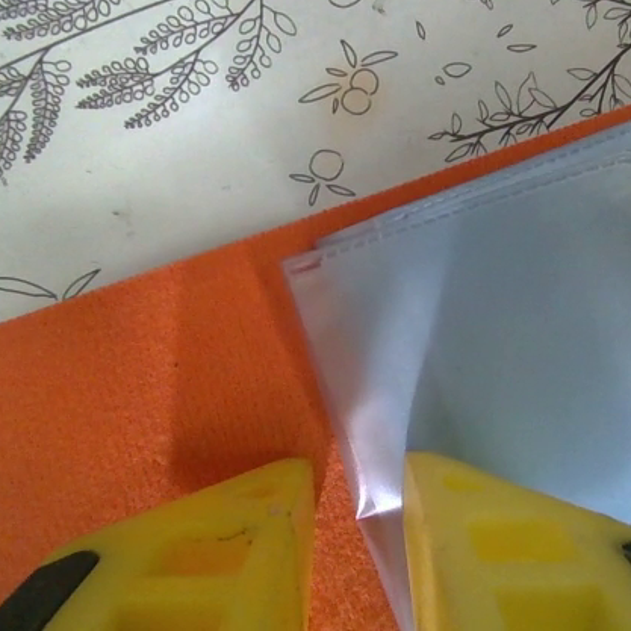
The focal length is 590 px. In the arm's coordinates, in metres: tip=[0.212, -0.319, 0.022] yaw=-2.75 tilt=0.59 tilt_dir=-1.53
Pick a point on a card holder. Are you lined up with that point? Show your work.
Card holder: at (513, 324)
Going straight down, the gripper lands at: (356, 480)
Gap right in the image ≈ 0.027 m
Gap up in the image ≈ 0.026 m
Image right, in the arm's axes = (cos(yaw), sin(yaw)) = (cos(-2.75), sin(-2.75)) = (-0.924, -0.382)
Image up, in the arm's axes = (-sin(yaw), cos(yaw)) = (0.382, -0.924)
Move = gap right × image right + gap up × image up = 0.027 × (-0.924, -0.382) + 0.026 × (0.382, -0.924) = (-0.015, -0.034) m
Goal = tip + move = (0.212, -0.319) + (-0.015, -0.034) = (0.197, -0.353) m
Distance to move = √((-0.015)² + (-0.034)²) = 0.037 m
Lined up (within 0.02 m)? 0.037 ≥ 0.02, so no
